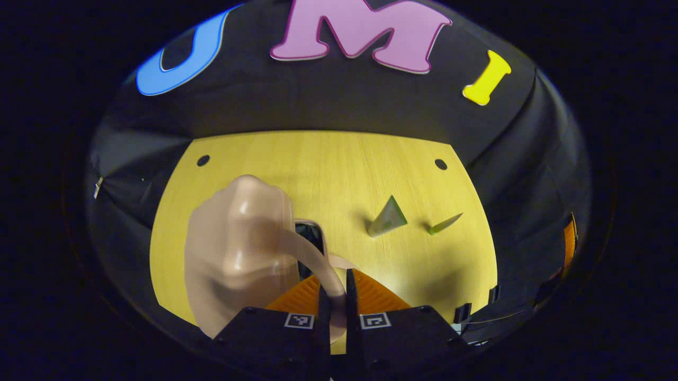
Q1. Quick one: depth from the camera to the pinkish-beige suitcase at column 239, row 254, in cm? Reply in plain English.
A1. From the viewpoint of this photo, the pinkish-beige suitcase at column 239, row 254 is 13.4 centimetres away.

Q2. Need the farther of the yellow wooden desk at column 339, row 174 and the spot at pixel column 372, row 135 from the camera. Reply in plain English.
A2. As for the yellow wooden desk at column 339, row 174 and the spot at pixel column 372, row 135, the farther away is the spot at pixel column 372, row 135.

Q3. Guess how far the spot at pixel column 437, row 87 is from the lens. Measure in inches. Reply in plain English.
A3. In camera coordinates, the spot at pixel column 437, row 87 has a depth of 11.6 inches.

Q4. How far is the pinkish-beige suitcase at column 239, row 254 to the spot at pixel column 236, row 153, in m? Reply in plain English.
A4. Measured point to point, the pinkish-beige suitcase at column 239, row 254 and the spot at pixel column 236, row 153 are 0.426 metres apart.

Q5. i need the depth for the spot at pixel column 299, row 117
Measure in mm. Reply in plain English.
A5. The z-distance from the camera to the spot at pixel column 299, row 117 is 427 millimetres.

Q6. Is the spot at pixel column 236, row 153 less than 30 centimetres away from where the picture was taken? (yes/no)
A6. no

